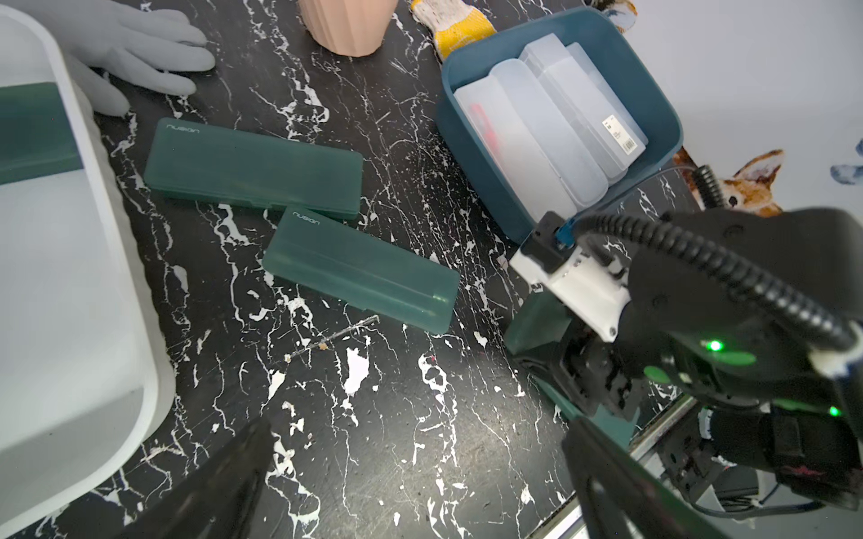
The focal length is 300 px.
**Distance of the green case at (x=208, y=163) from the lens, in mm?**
approx. 290 mm

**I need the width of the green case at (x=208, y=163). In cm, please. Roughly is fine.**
approx. 7 cm

